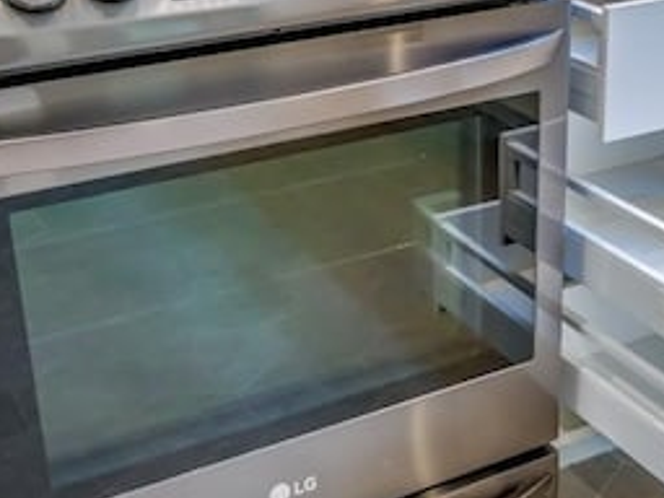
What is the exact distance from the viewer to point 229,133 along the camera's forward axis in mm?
1111

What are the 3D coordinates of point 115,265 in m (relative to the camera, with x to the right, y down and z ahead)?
(-0.20, 0.01, 1.16)

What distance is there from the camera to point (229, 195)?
3.83 feet

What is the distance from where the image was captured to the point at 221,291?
48.2 inches

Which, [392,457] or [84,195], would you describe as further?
[392,457]

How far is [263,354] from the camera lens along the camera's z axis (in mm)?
1275

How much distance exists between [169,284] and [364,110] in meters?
0.25

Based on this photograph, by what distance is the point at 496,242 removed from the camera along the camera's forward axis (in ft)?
4.44

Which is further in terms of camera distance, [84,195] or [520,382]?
[520,382]

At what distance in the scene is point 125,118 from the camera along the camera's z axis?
107 cm

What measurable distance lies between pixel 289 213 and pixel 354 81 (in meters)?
0.15

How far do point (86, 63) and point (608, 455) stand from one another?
1061 mm

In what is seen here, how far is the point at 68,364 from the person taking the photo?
3.86 feet

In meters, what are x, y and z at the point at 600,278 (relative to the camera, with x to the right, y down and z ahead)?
(0.31, 0.04, 1.39)

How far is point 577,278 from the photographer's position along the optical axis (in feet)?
4.69

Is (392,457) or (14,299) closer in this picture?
(14,299)

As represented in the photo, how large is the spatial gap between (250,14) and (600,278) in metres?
0.55

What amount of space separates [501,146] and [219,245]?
1.08 ft

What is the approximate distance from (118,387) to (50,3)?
396 millimetres

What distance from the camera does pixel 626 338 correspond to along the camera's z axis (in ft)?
5.62

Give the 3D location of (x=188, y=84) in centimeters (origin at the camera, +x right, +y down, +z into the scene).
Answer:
(-13, -15, 109)
